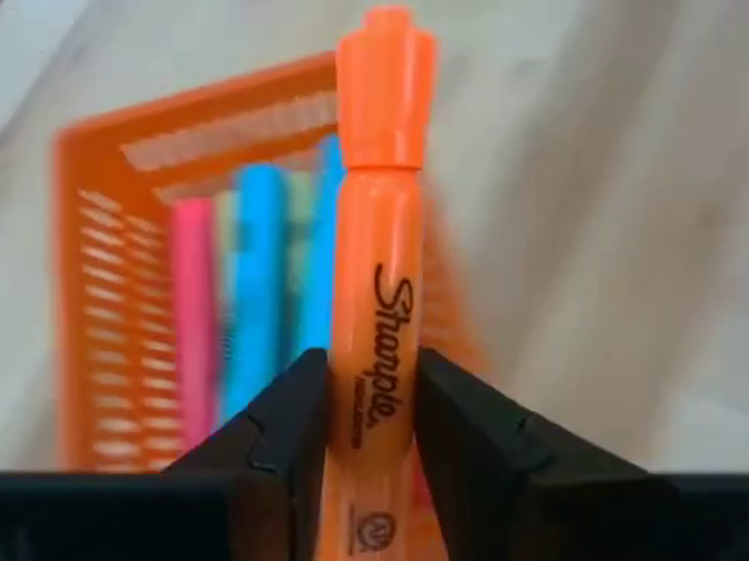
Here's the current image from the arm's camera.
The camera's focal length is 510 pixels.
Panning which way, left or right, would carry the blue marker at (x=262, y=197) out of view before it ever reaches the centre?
right
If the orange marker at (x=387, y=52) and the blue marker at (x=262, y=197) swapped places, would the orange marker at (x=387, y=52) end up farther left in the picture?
yes
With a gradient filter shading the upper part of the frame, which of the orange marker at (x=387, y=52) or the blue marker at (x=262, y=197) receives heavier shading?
the orange marker
